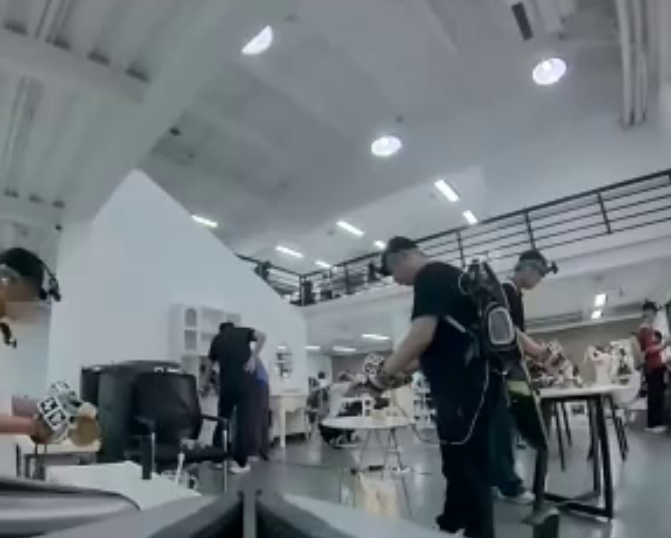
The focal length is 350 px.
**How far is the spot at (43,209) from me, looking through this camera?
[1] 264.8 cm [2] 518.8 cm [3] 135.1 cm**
1

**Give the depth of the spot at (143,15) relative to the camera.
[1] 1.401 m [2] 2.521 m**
1

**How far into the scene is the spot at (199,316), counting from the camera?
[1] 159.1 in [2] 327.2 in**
1

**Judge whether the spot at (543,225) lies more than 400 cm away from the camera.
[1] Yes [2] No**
1

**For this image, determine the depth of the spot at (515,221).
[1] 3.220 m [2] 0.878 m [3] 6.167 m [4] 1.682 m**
3

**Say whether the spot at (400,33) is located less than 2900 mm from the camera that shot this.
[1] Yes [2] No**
2

